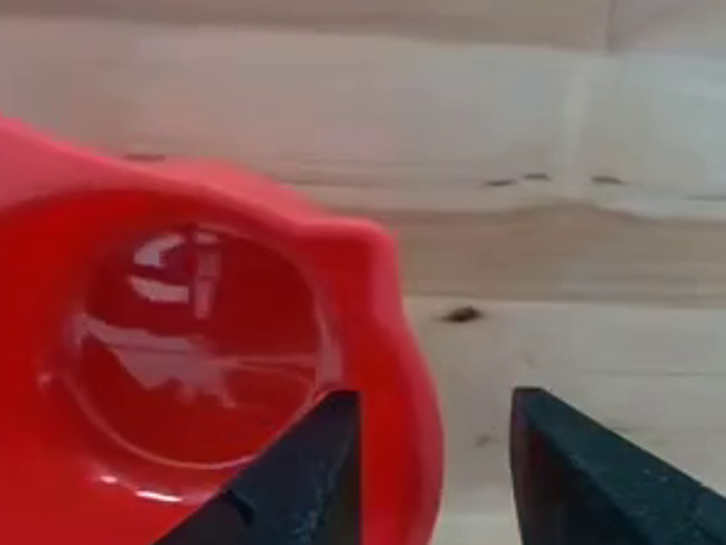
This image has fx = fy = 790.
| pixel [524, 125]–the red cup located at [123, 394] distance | 83 millimeters |
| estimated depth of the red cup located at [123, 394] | 138 millimeters |
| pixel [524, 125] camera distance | 136 millimeters |
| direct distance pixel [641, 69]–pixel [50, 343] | 109 millimeters |
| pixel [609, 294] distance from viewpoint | 145 millimeters |
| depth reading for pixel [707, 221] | 142 millimeters |
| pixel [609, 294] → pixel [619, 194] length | 18 millimeters |
